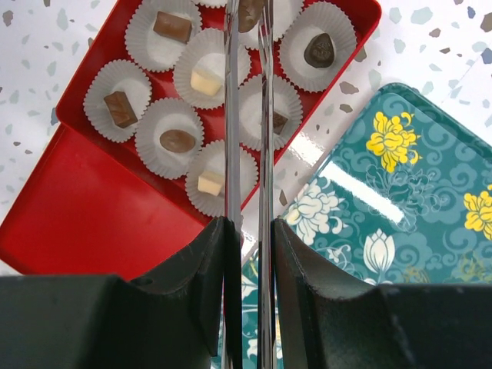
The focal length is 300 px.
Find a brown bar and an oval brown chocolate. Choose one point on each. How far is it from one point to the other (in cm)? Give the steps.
Brown bar: at (173, 27), depth ~ 30.4 cm
Oval brown chocolate: at (178, 141), depth ~ 31.5 cm
Difference across the image ~ 11.5 cm
Depth difference = 31.5 - 30.4 = 1.1 cm
Distance = sqrt(difference across the image**2 + depth difference**2) = sqrt(11.5**2 + 1.1**2) = 11.6 cm
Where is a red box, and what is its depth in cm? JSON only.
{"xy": [91, 211], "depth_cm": 35.8}
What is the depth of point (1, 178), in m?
0.36
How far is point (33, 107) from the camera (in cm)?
34.6
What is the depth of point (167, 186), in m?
0.31
